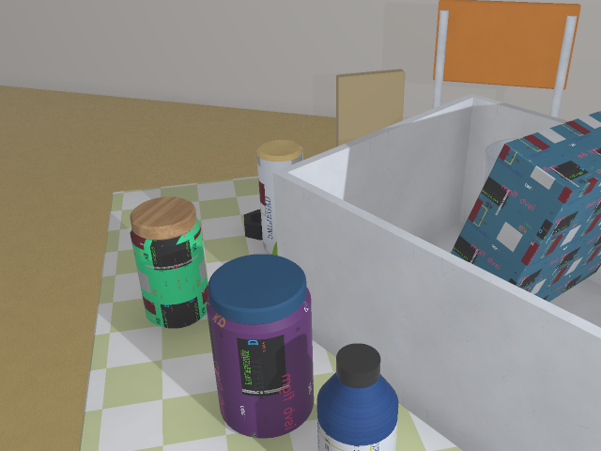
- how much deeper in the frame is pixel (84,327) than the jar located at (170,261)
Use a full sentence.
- The additional distance from the camera to pixel (84,327), beyond the jar located at (170,261), is 140.7cm.
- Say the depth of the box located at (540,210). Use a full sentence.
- From where the picture was taken, the box located at (540,210) is about 44.5cm away.
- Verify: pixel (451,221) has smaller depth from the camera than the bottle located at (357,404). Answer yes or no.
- No.
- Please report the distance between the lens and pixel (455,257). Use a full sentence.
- Pixel (455,257) lies at roughly 46.3cm from the camera.
